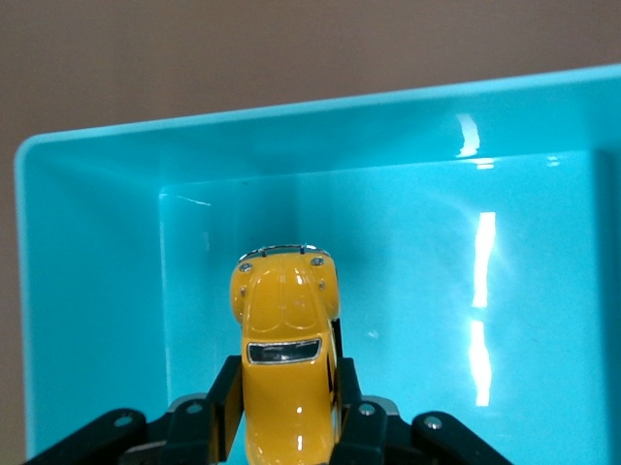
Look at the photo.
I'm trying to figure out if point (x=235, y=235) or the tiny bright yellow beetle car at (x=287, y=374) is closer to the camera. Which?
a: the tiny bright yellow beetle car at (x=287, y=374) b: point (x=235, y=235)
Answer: a
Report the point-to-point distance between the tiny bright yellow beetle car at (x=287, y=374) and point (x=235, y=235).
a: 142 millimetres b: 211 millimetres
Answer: a
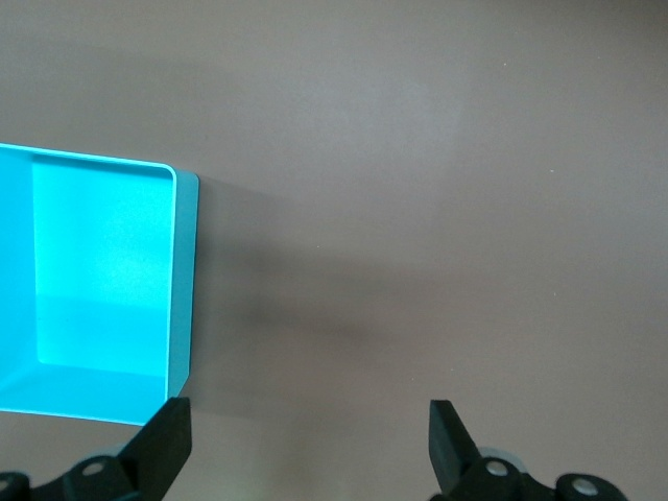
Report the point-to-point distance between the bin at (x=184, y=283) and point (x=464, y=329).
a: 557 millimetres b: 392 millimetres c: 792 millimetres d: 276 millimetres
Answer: b
